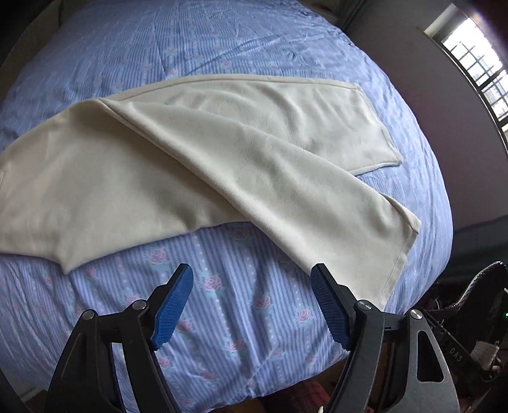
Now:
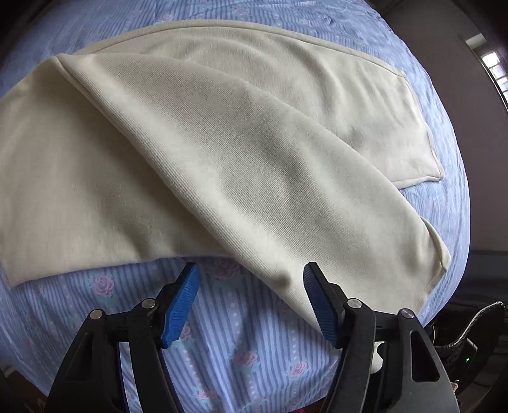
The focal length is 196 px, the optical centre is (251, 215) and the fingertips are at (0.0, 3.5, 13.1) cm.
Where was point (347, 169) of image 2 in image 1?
[307, 165]
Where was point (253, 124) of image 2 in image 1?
[246, 147]
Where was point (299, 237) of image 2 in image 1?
[283, 206]
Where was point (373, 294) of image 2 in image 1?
[350, 251]
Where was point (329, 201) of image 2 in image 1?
[297, 184]
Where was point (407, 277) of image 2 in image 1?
[378, 238]
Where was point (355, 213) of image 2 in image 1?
[317, 191]
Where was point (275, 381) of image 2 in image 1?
[288, 326]
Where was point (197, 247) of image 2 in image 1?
[224, 218]
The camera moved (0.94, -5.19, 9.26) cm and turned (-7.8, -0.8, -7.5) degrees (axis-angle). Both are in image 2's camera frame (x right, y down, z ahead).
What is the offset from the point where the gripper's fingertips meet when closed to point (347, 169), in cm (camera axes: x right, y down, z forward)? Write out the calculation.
In image 1: (307, 165)
Lens distortion: too large to triangulate
Depth by eye ≈ 14.9 cm
Right of the camera ≈ 8.1 cm
Down from the camera ≈ -4.0 cm
From the fingertips = (right, down, depth) − fingertips = (8.1, -4.0, 14.9) − (0.0, 3.5, 13.1) = (8.1, -7.5, 1.8) cm
Between the fingers? no
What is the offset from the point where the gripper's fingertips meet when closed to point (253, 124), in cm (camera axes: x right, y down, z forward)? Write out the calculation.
In image 1: (246, 147)
Lens distortion: small
With the camera's turn undone = (246, 147) rotated by (7.8, 0.8, 7.5) degrees = (260, 116)
Disparity in y = 116 − 124 = -8 px, too small to triangulate
Depth by eye ≈ 12.9 cm
Right of the camera ≈ 0.1 cm
Down from the camera ≈ -6.5 cm
From the fingertips = (right, down, depth) − fingertips = (0.1, -6.5, 12.9) − (0.0, 3.5, 13.1) = (0.1, -10.0, -0.2) cm
Between the fingers? no
